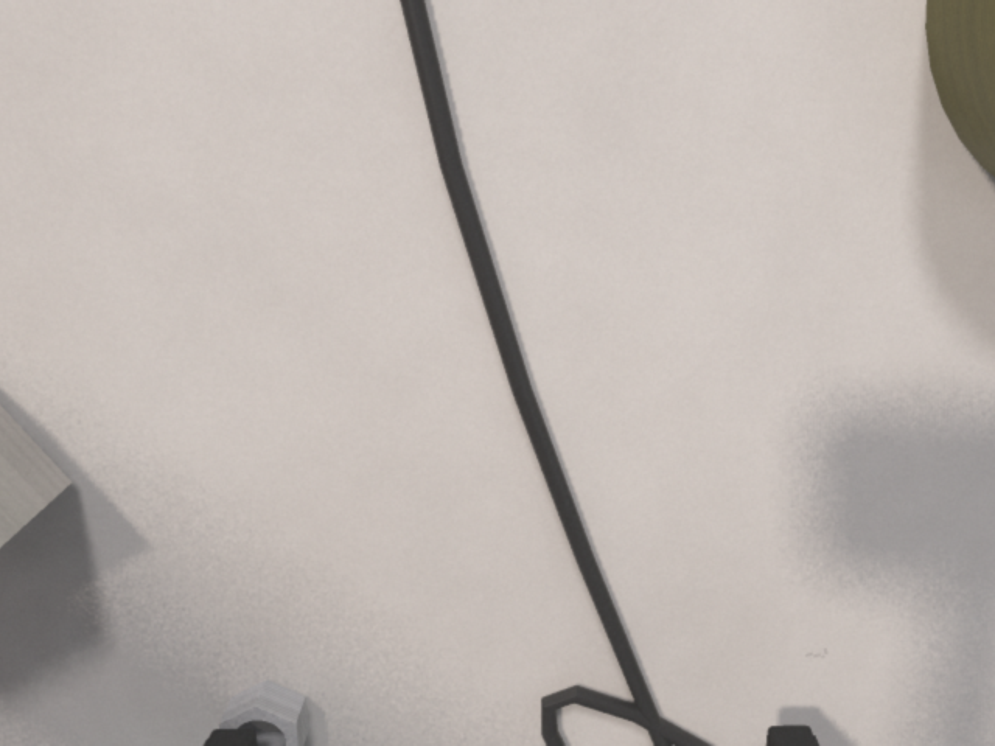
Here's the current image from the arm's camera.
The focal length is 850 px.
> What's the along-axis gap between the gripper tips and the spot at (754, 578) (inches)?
0.4 inches
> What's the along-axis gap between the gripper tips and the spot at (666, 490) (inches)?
0.3 inches
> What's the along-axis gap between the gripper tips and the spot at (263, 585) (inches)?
0.3 inches
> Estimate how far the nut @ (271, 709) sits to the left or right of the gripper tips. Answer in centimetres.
left by 4.1 centimetres
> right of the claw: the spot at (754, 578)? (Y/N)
Y
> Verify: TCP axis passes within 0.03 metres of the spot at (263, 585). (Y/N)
N
